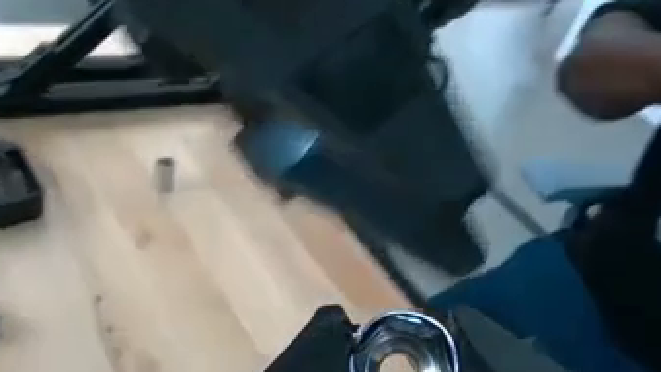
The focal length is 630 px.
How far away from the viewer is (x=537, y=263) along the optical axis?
2.808 ft

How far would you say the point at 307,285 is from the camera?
0.50 metres

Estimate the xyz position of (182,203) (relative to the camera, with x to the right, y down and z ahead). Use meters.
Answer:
(-0.125, 0.016, 0.541)

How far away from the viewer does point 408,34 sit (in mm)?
111

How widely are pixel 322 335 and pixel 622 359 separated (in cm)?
81.0

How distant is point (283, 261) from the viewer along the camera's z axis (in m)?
0.52

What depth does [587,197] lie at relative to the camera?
3.259ft

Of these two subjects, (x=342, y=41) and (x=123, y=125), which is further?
(x=123, y=125)

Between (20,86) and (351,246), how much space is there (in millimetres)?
317

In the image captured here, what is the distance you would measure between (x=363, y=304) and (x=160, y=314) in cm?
15.8

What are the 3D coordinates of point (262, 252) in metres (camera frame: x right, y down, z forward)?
(-0.056, 0.055, 0.518)

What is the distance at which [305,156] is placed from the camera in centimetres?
15.8

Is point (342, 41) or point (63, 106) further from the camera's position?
point (63, 106)

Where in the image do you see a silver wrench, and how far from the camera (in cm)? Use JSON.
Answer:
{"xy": [400, 367], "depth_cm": 10.1}

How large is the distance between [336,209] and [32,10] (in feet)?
8.31

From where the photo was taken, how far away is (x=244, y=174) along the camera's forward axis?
0.60 metres

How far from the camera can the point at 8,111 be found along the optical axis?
0.56 meters

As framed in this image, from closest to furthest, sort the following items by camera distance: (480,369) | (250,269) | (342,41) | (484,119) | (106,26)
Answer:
1. (480,369)
2. (342,41)
3. (250,269)
4. (106,26)
5. (484,119)
